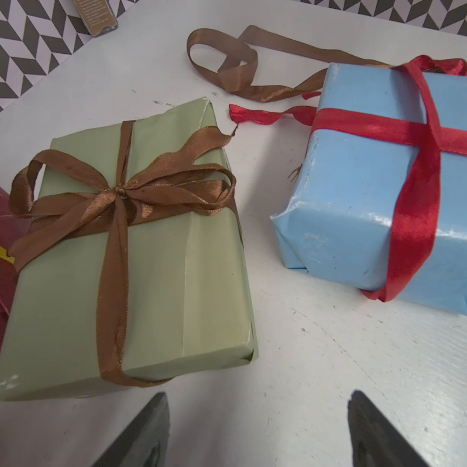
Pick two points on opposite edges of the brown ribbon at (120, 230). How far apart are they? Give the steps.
Actual size: about 16.4 cm
Edges: (111, 382), (128, 121)
Size in pixels = sqrt((128 - 111)^2 + (382 - 121)^2) = 262 px
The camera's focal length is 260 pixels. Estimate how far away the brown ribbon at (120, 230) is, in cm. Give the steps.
Depth = focal length * actual size / size in pixels = 260 * 16.4 / 262 = 16.3 cm
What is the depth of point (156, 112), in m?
0.314
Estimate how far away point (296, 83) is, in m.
0.313
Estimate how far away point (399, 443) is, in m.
0.066
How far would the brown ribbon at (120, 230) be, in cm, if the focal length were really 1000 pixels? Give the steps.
Depth = focal length * actual size / size in pixels = 1000 * 16.4 / 262 = 62.6 cm
